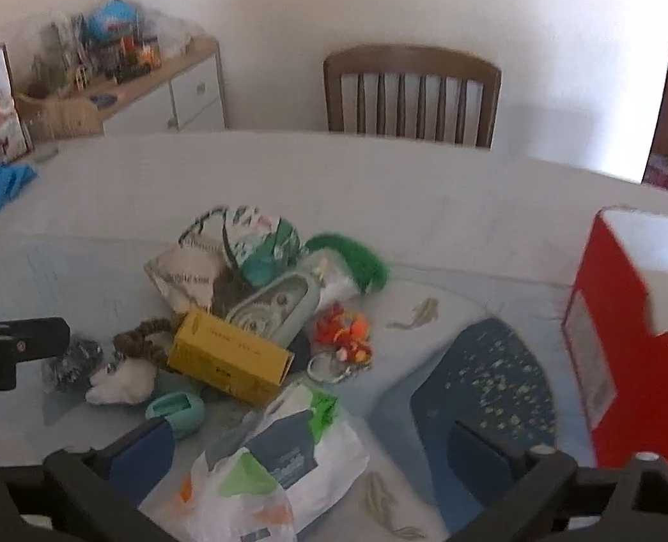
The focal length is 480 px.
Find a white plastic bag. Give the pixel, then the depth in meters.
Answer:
(273,479), 0.205 meters

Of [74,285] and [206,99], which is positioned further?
[206,99]

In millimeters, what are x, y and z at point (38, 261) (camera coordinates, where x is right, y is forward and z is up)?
(-322, 448, 17)

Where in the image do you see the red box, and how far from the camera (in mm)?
[637, 351], 225 mm

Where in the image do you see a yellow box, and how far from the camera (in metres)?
(231, 357), 0.279 metres

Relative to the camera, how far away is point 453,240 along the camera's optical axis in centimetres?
45.1

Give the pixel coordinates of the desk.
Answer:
(452, 198)

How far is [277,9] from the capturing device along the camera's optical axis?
1152mm

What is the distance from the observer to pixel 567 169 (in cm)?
59.1

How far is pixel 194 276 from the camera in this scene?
362 mm

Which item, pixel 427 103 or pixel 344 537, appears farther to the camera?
pixel 427 103

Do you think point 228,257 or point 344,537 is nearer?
point 344,537

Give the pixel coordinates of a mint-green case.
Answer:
(177, 412)

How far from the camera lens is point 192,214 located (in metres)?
0.502

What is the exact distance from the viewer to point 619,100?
43.72 inches

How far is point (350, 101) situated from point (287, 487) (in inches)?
44.80

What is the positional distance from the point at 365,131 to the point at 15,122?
2.856ft

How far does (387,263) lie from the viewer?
16.67 inches

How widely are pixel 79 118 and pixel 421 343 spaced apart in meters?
0.755

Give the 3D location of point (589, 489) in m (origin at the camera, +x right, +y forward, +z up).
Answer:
(0.051, 0.076, -0.041)

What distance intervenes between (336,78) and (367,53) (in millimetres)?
104

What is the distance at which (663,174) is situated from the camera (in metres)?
2.361
